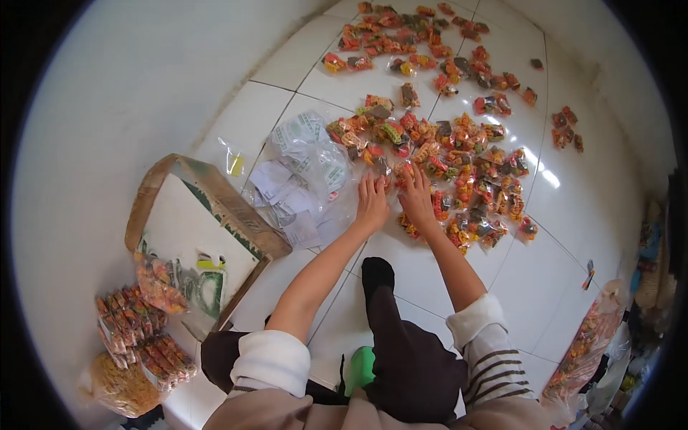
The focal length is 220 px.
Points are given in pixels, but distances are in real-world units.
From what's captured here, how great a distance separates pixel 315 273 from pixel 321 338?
384 millimetres

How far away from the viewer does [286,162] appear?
0.567m

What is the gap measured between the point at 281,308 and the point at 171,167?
502 millimetres

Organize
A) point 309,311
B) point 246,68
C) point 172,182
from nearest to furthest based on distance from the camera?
point 309,311
point 172,182
point 246,68

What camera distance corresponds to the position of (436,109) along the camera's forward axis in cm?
53.9

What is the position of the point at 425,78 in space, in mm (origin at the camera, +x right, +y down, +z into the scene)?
(233, -433, 522)

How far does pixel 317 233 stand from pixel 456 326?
16.00 inches

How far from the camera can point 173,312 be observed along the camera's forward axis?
0.418m

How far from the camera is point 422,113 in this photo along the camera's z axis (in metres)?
0.533

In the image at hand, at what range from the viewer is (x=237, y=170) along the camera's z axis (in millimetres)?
602

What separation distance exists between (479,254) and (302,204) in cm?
50.5

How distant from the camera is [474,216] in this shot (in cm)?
51.3

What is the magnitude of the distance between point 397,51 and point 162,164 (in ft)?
2.507

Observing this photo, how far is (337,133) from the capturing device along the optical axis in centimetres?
52.7

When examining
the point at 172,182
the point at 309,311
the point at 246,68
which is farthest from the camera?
the point at 246,68

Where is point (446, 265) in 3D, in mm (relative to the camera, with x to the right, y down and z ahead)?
(174, 74, 352)

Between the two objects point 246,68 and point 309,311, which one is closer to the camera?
point 309,311

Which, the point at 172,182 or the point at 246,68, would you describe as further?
the point at 246,68

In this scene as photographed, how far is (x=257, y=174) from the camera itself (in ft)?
1.908

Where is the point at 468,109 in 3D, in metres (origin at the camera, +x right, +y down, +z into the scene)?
(0.365, -0.343, 0.520)

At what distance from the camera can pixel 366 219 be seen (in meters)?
0.432

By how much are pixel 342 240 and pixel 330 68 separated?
537 millimetres
